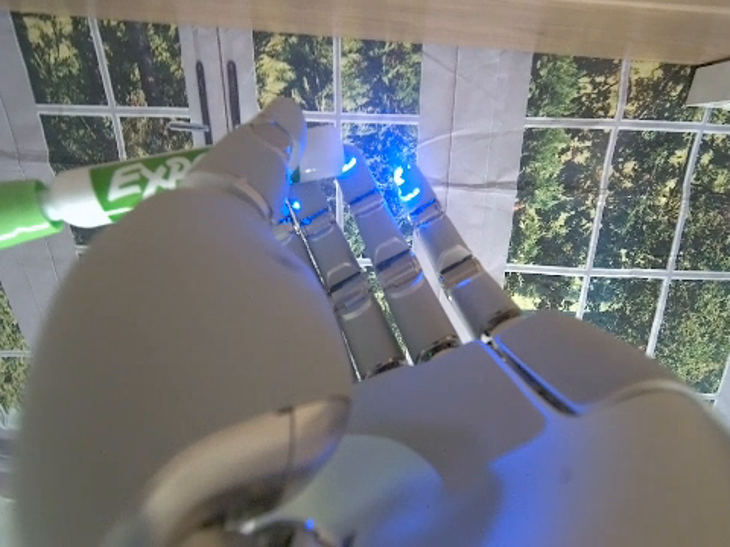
From the lens, the marker at x=44, y=201 is about 4.3 in away.
The photo places pixel x=88, y=66 at a depth of 19.7 in.
Out of pixel x=396, y=55 and pixel x=53, y=269, closest to the camera is pixel x=396, y=55.
Pixel x=595, y=242 lies at roughly 20.0 in from the camera.
The depth of pixel x=453, y=96 is 18.6 in.
Straight-line distance, the marker at x=44, y=201 to pixel x=603, y=277: 24.7 in.
